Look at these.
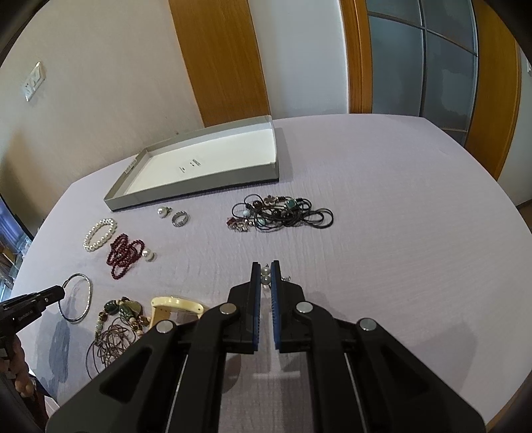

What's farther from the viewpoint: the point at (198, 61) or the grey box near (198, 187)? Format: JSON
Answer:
{"result": "point at (198, 61)"}
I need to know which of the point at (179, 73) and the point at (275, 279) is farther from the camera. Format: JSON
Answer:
{"result": "point at (179, 73)"}
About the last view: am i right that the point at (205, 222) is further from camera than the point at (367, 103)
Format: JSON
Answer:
{"result": false}
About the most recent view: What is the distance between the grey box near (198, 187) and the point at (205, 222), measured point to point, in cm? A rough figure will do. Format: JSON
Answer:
{"result_cm": 6}
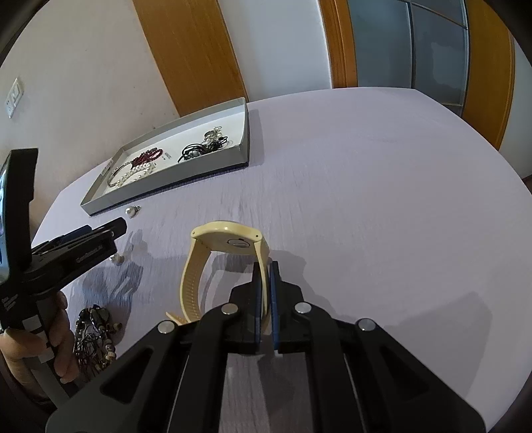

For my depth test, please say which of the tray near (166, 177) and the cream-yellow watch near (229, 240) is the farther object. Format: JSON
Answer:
{"result": "tray"}
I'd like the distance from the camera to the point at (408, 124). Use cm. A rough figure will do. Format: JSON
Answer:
{"result_cm": 23}
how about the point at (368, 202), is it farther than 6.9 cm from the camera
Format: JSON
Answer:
{"result": true}
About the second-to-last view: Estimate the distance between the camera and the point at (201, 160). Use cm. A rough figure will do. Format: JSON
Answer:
{"result_cm": 34}
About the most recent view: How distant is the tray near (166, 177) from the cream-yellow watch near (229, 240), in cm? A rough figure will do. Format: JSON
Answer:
{"result_cm": 16}
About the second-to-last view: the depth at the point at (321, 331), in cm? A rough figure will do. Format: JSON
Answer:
{"result_cm": 6}
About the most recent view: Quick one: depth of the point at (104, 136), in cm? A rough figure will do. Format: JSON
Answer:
{"result_cm": 41}
